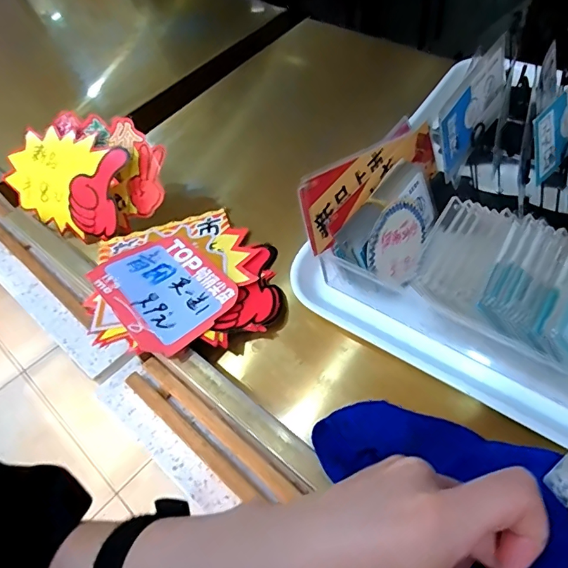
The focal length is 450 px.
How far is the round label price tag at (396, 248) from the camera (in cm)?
37.1
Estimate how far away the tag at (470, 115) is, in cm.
34.2
